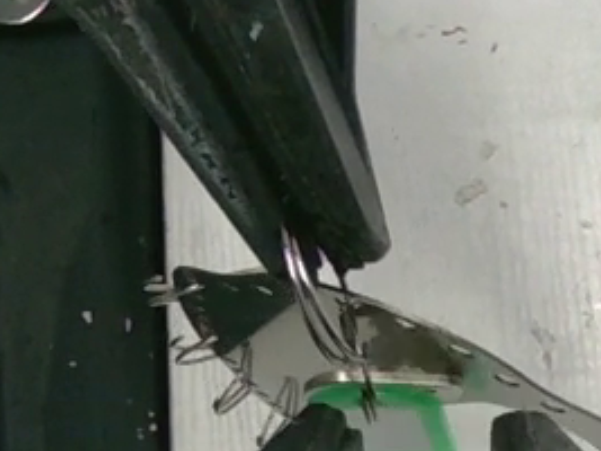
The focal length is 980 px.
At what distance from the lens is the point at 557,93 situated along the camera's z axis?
347 millimetres

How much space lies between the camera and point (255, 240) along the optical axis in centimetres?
12.7

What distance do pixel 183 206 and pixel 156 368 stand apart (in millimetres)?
59

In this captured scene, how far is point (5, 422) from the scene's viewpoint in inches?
13.51

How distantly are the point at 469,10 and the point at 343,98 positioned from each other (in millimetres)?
237

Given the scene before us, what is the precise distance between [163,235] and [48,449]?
8.3 cm

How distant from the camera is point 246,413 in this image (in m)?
0.33

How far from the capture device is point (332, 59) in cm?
14.6

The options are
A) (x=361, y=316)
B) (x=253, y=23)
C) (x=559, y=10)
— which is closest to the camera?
(x=253, y=23)

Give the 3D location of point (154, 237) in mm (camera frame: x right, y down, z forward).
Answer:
(-50, 5, 358)

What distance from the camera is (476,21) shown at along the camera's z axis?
1.184ft

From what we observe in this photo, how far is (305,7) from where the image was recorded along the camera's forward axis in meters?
0.14

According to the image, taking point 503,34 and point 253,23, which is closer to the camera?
point 253,23

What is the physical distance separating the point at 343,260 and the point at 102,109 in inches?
10.15

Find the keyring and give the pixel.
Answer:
(318,312)

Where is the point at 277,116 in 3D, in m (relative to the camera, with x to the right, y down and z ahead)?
(-0.002, -0.013, 0.122)

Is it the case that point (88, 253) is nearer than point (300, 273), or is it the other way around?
point (300, 273)

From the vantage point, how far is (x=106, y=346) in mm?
347
